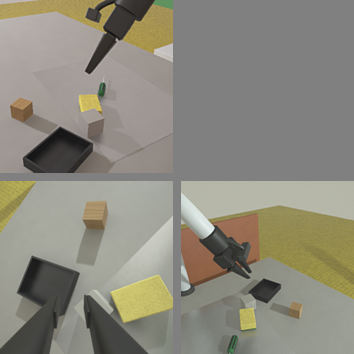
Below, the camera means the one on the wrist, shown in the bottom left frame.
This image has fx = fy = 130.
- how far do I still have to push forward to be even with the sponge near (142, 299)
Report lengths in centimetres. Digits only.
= 9.3
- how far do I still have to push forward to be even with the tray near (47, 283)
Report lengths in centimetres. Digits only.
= 20.3
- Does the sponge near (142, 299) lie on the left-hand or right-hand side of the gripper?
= right
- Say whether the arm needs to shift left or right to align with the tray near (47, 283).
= left
